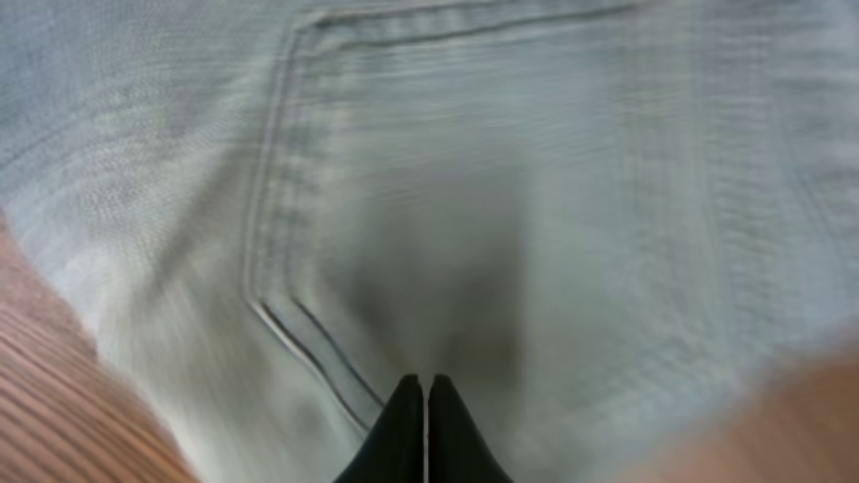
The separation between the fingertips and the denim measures thirteen centimetres.
